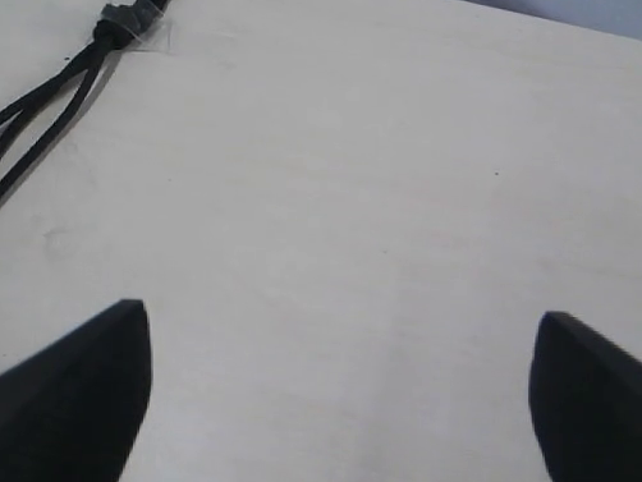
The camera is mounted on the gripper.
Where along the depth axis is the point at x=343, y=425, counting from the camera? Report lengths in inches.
12.5 in
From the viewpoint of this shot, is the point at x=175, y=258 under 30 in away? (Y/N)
Y
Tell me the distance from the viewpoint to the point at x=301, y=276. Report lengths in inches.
13.9 in
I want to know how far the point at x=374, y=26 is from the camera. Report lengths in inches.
17.6 in
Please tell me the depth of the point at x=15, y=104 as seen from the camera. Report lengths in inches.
15.5 in
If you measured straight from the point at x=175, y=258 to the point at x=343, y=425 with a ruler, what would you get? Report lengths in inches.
5.0 in
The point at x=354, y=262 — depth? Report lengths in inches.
14.1 in
